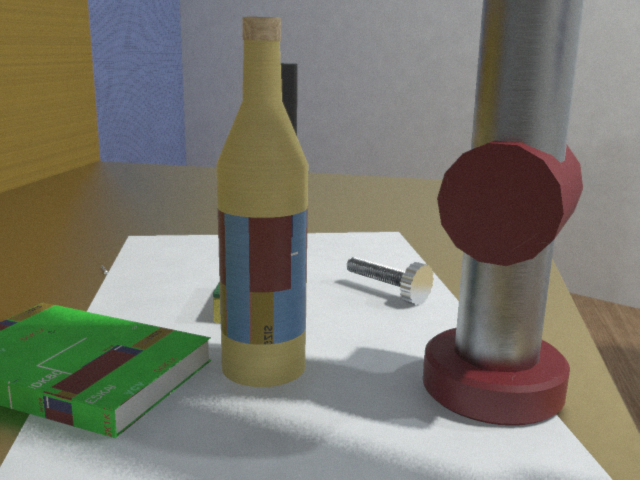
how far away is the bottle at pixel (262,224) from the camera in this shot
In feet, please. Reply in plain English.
About 1.7 feet from the camera.
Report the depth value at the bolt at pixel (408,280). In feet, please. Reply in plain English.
Somewhere near 2.4 feet.
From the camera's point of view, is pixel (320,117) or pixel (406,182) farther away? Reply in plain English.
Pixel (320,117), by depth.
